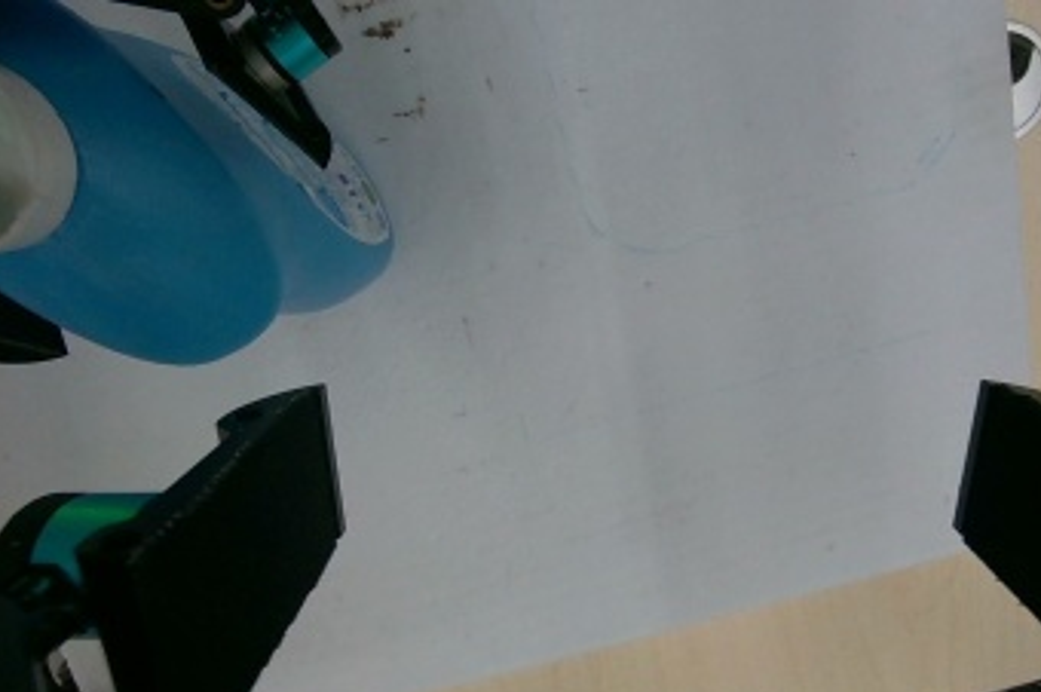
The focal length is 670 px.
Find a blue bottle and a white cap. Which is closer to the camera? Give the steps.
Blue bottle: pixel (212, 237), depth ≈ 13.7 cm
White cap: pixel (1, 151), depth ≈ 10.2 cm
Compare the depths: 10.2 < 13.7
Closer to the camera: white cap
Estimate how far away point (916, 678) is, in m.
0.395
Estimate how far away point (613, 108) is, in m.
0.288
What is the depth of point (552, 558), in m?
0.336
